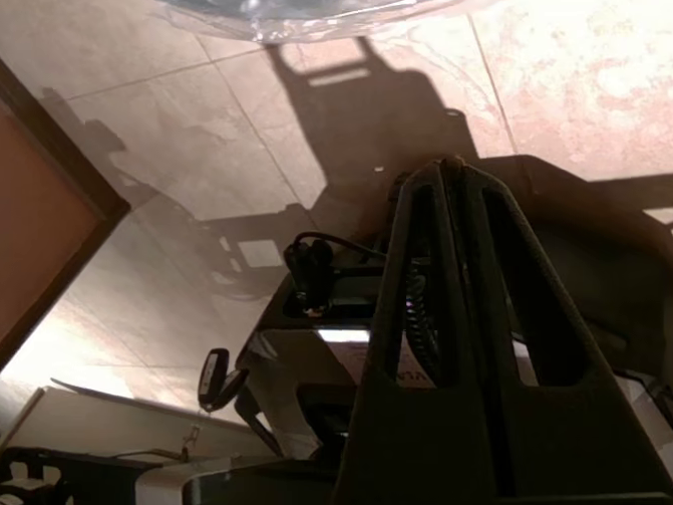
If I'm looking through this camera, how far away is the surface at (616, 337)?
0.559 m
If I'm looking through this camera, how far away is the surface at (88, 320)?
1.362 m
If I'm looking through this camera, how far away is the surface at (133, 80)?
0.817 m
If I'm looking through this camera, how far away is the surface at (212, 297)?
1.140 m
